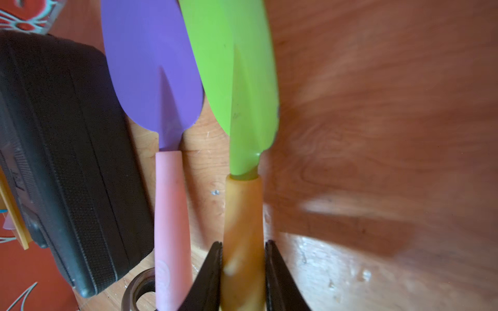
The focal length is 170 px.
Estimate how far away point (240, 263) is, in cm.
6.7
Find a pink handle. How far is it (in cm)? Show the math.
Location: (170, 215)
Opposite edges: (154, 231), (189, 230)
Span in the image = √((189 − 154)² + (231 − 230)²) = 35 px
Real span ≈ 2.4 cm
Depth = focal length × real span / span in the image = 170 × 2.4 / 35 = 11.7 cm
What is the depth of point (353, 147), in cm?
7.3
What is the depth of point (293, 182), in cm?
9.0
